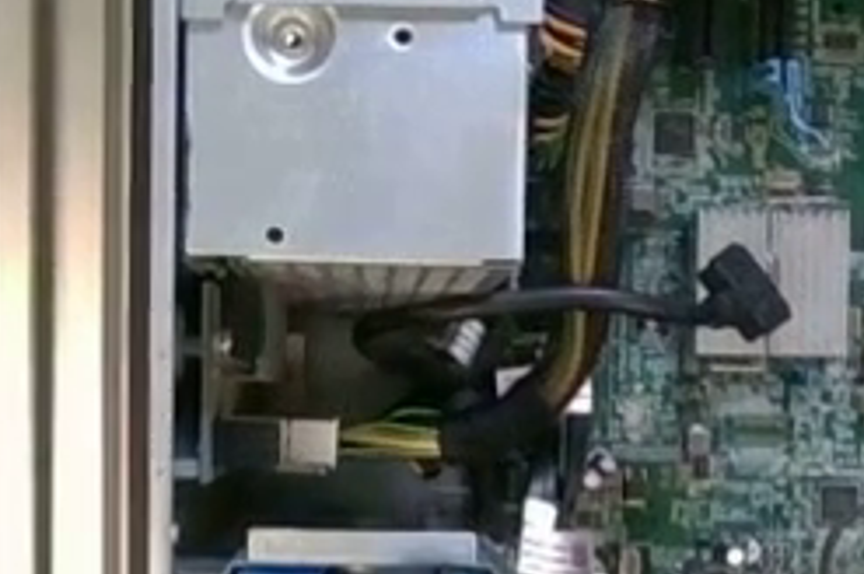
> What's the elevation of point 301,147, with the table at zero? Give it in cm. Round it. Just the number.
17
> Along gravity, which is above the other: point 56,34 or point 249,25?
point 249,25
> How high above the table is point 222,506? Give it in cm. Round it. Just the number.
12
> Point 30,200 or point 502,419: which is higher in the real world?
point 502,419
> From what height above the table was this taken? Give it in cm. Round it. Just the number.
42
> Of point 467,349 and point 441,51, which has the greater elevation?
point 441,51
